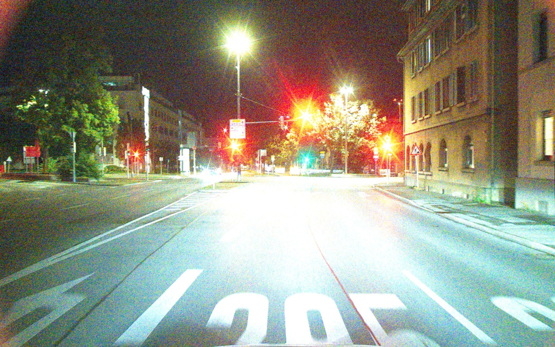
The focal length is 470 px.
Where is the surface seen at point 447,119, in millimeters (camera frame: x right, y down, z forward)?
(9027, -2647, 25400)

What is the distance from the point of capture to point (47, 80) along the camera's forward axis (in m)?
44.9

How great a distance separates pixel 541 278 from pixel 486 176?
1451cm

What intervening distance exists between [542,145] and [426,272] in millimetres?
11052

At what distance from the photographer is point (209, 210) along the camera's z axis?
16.9 m

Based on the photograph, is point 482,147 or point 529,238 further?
point 482,147

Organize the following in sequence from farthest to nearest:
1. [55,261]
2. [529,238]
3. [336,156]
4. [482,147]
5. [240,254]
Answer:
[336,156] > [482,147] > [529,238] > [240,254] > [55,261]

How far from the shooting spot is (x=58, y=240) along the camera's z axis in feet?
31.2

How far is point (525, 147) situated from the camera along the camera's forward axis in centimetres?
1657

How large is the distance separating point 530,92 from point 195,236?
12.6 metres

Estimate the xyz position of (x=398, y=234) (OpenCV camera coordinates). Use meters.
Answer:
(2.84, 1.47, 11.36)

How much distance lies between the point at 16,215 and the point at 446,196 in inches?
731

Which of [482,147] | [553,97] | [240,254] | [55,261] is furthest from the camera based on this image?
[482,147]

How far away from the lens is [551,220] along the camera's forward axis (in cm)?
1291

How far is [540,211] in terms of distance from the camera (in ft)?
50.2

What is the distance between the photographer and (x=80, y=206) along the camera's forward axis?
1790cm

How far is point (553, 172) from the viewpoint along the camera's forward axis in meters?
14.8

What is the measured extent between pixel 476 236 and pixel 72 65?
4685cm

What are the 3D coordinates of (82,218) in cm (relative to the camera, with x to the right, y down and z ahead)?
(-584, 132, 1367)

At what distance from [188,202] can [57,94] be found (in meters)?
30.3

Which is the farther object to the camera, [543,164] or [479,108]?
[479,108]

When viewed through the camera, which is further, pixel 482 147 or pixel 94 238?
pixel 482 147

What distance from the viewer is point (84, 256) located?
791cm
